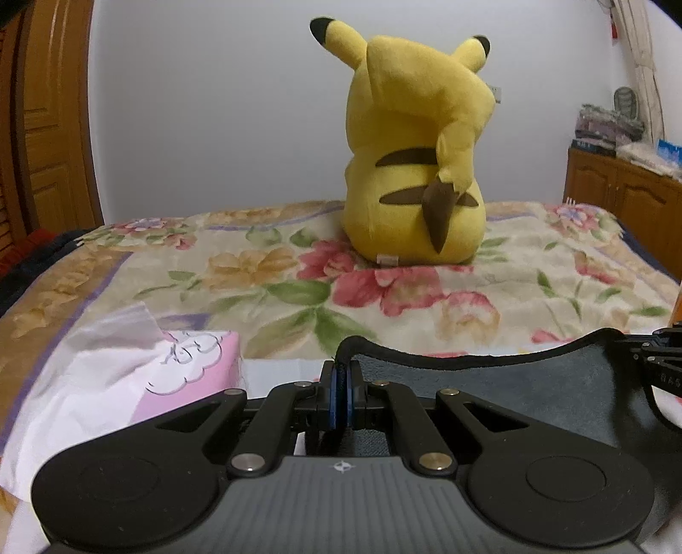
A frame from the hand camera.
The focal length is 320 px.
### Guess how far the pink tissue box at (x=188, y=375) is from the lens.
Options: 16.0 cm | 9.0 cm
16.0 cm

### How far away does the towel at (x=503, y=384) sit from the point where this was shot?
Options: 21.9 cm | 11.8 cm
21.9 cm

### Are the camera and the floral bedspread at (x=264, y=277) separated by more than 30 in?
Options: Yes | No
No

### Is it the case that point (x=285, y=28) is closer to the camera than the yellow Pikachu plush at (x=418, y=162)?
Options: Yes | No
No

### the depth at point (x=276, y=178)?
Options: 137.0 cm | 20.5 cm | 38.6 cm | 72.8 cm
137.0 cm

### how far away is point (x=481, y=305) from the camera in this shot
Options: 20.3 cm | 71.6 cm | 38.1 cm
38.1 cm

